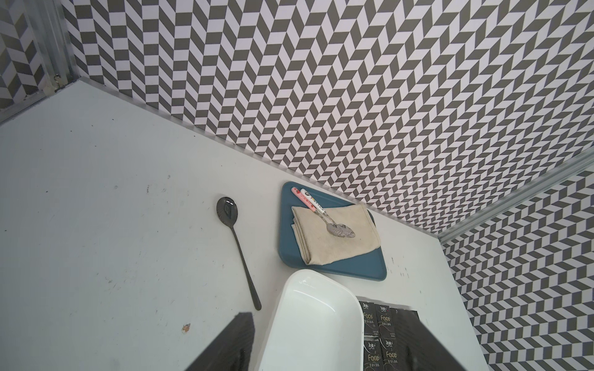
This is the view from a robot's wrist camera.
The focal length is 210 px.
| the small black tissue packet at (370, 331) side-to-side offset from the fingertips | Right: 12.2 centimetres |
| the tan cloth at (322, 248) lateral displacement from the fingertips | Right: 2.9 centimetres |
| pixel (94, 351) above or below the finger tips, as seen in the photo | Below |
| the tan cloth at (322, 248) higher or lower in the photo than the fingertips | Higher |
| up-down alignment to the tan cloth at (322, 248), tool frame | Down: 23.3 centimetres |
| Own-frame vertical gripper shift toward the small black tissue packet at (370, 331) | Down |
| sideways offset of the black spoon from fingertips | Left: 17.1 centimetres |
